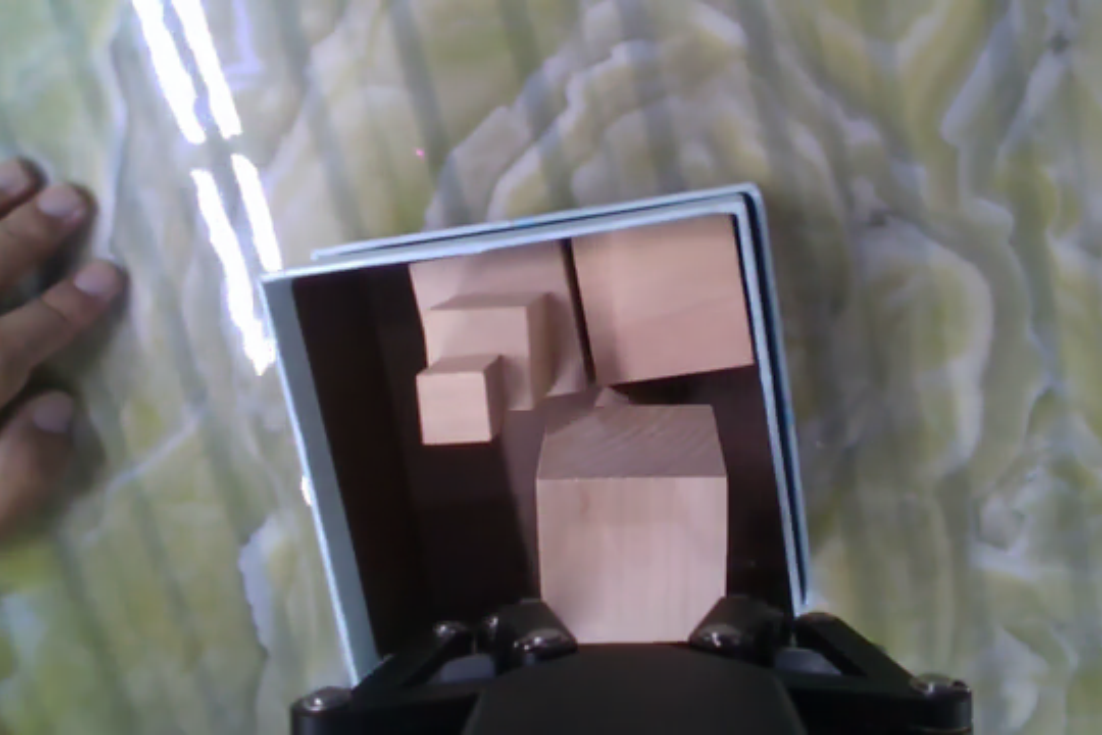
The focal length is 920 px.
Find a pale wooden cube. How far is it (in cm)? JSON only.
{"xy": [462, 384], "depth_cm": 24.1}
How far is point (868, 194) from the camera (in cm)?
32.8
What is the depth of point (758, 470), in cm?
34.0
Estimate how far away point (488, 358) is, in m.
0.254
